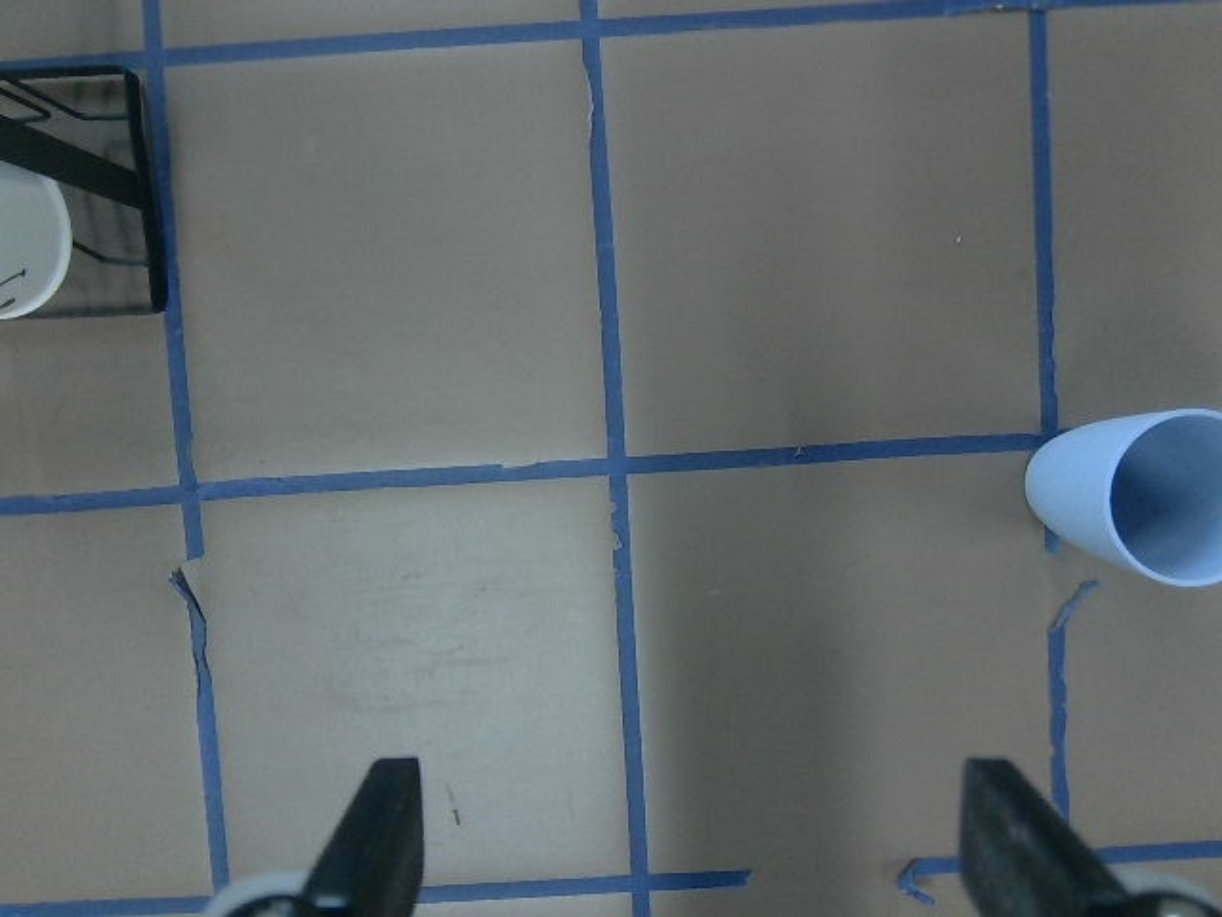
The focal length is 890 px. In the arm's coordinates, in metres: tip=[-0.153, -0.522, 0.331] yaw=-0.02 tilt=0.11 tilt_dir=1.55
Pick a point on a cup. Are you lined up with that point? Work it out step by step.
Cup: pixel (1127, 488)
Spot straight below the gripper: (643, 561)
Error right in the image ~ 0.264 m
Error up in the image ~ 0.037 m
Image right, in the arm's axes = (cos(yaw), sin(yaw)) = (cos(-0.02), sin(-0.02)) = (1.000, -0.020)
Image up, in the arm's axes = (-sin(yaw), cos(yaw)) = (0.020, 1.000)
Move = error right * image right + error up * image up = 0.264 * (1.000, -0.020) + 0.037 * (0.020, 1.000) = (0.265, 0.032) m
Goal = tip + move = (-0.153, -0.522) + (0.265, 0.032) = (0.112, -0.490) m
Length of the move = sqrt(0.265**2 + 0.032**2) = 0.267 m
Lined up (within 0.02 m)? 0.267 >= 0.02, so no
